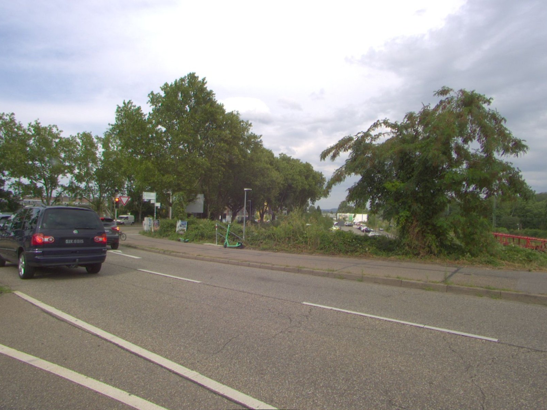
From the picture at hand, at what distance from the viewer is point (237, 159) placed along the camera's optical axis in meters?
47.1

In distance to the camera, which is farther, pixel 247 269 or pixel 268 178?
pixel 268 178

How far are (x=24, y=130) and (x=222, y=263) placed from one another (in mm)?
52005

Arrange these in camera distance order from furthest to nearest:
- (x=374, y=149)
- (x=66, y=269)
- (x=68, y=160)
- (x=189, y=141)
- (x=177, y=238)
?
(x=68, y=160)
(x=189, y=141)
(x=177, y=238)
(x=374, y=149)
(x=66, y=269)

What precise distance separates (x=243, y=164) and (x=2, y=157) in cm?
3197

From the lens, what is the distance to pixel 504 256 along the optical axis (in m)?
10.7

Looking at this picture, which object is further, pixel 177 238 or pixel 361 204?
pixel 177 238

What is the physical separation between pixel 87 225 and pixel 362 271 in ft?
23.5

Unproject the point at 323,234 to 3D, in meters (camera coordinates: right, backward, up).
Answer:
(2.21, -14.87, -1.27)

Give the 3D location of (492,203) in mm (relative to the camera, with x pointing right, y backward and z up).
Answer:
(7324, -11522, 34)

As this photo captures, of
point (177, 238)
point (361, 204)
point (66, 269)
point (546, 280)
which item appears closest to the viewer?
point (546, 280)

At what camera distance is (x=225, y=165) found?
47.8 metres

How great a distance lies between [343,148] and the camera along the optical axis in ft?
48.2

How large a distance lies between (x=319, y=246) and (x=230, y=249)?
4.19m

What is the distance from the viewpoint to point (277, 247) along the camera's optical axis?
15.2m

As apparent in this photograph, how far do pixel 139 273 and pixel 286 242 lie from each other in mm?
7920

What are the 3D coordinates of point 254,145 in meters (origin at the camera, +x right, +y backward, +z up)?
(-3.84, -68.44, 11.69)

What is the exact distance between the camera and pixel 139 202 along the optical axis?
250ft

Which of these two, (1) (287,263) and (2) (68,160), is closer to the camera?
(1) (287,263)

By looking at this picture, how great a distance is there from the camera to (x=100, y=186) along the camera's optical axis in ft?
227

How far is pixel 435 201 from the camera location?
39.2 feet

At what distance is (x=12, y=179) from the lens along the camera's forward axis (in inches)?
1683

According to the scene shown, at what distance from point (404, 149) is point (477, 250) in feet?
14.7
